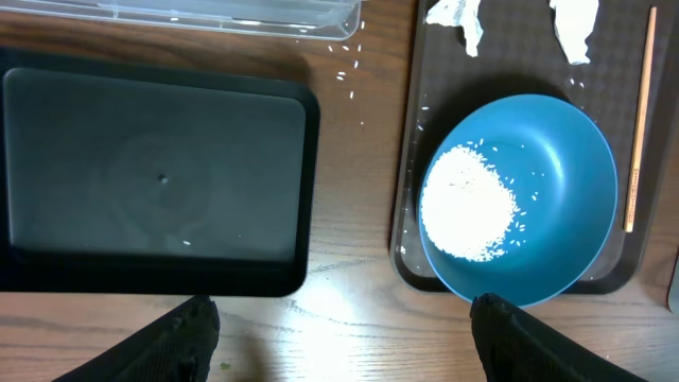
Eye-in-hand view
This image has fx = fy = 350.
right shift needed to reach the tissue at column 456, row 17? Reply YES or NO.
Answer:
YES.
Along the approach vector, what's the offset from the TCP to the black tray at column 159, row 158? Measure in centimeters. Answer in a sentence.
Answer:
The forward distance from the fingertips along the gripper's axis to the black tray at column 159, row 158 is 21.2 centimeters.
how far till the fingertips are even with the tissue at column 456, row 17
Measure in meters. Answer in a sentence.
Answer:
In the pointing direction, the distance still to close between the jaws and the tissue at column 456, row 17 is 0.290 meters.
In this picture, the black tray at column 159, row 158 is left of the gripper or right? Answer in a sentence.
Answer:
From the hand's current position, the black tray at column 159, row 158 is to the left.
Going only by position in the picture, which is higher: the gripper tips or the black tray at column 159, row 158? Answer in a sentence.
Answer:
In the picture, the black tray at column 159, row 158 appears higher than the gripper tips.
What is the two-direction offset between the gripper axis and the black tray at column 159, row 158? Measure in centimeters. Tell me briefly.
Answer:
You'd move 16.1 centimeters left and 3.4 centimeters down.
